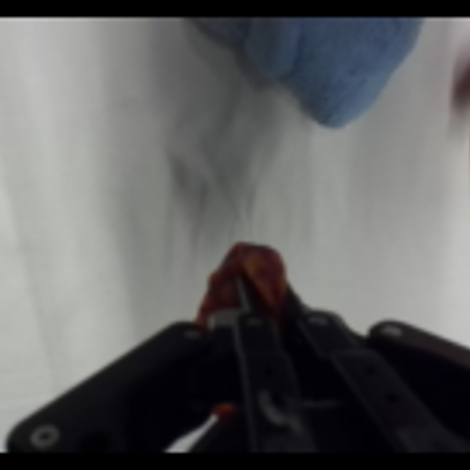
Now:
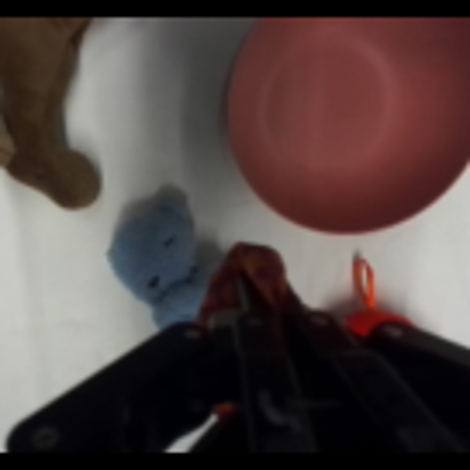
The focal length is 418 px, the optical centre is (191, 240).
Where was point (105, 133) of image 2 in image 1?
out of view
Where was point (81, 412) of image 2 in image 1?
on the gripper
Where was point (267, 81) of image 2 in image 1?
out of view
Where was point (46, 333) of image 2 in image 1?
[97, 125]
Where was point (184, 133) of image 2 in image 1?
out of view
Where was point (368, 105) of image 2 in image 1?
out of view
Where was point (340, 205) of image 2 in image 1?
out of view
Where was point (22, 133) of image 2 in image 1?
out of view
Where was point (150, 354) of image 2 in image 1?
on the gripper
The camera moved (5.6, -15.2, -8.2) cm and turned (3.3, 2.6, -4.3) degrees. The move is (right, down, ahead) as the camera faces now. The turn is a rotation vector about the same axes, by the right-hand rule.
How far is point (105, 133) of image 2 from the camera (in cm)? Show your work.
In image 1: out of view, so can't triangulate
Depth by eye ≈ 33.3 cm
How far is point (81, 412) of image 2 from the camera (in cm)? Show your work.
In image 1: it moves with the camera, so can't triangulate
Depth by eye ≈ 8.4 cm
